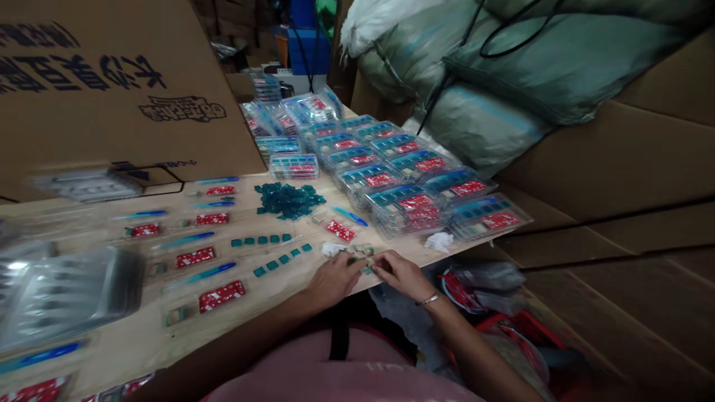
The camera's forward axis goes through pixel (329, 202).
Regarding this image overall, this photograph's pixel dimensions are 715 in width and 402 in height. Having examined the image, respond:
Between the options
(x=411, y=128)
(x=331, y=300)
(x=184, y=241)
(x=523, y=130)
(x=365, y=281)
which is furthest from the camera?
(x=411, y=128)

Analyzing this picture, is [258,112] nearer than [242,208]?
No

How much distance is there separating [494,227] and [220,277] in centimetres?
59.9

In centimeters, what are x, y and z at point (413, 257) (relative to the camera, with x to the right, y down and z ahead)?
(19.7, 17.3, 41.8)

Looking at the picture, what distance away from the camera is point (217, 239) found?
1.371 ft

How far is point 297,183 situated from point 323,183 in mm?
82

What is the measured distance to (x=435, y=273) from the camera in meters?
1.070

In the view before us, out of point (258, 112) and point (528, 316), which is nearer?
point (258, 112)

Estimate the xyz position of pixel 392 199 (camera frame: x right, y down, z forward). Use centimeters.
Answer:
(14.2, -0.7, 40.2)

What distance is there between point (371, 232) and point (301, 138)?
469 mm

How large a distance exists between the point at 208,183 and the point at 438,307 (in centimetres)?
66.1

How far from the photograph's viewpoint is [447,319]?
284 mm

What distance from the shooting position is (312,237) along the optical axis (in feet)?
1.416

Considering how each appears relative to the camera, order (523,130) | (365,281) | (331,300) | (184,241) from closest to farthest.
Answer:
(331,300) < (365,281) < (184,241) < (523,130)

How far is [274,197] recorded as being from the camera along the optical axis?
19.19 inches

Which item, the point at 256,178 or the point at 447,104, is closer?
the point at 256,178

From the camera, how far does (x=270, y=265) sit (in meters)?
0.366

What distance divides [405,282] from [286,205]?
1.141 feet

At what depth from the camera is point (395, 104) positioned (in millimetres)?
1015

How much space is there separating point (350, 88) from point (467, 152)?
1.102 meters

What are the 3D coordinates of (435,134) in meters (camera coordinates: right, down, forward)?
(0.469, -0.401, 0.787)

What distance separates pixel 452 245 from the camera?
43.4 cm

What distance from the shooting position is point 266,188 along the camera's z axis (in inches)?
20.95
